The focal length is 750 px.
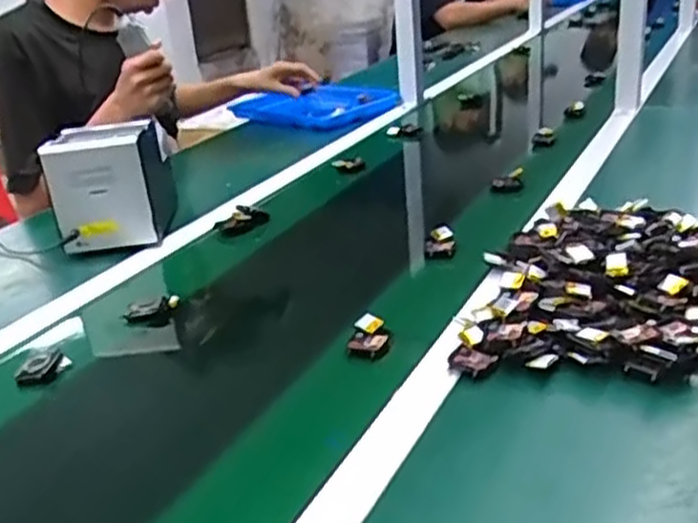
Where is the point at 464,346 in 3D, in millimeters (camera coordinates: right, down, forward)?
(103, 76, 665)

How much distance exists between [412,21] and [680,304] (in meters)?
1.094

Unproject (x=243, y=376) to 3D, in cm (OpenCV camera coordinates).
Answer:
(-21.3, 23.3, 151.5)

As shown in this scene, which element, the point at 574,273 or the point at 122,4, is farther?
the point at 122,4

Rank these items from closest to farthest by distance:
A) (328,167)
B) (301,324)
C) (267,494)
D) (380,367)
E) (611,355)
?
1. (267,494)
2. (611,355)
3. (380,367)
4. (328,167)
5. (301,324)

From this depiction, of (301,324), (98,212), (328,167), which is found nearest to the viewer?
(98,212)

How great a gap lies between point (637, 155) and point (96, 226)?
105.6 cm

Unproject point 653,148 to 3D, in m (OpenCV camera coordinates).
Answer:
(0.598, -0.222, 1.471)

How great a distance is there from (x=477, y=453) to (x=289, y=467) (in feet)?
0.473

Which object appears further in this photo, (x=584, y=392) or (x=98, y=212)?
(x=98, y=212)

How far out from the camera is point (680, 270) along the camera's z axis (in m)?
0.700

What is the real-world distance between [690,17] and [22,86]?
2.101 metres

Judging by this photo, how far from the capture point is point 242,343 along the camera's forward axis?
4.964ft

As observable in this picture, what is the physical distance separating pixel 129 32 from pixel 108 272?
0.424m

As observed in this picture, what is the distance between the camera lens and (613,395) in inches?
23.80

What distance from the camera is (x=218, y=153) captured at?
5.894 feet

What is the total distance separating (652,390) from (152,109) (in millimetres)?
904

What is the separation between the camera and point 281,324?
5.041 ft

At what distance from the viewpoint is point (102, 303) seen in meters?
0.978

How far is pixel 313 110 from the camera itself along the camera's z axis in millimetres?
1620

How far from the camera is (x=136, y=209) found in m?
0.964

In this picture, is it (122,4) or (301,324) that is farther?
(301,324)

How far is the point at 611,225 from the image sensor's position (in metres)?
0.754
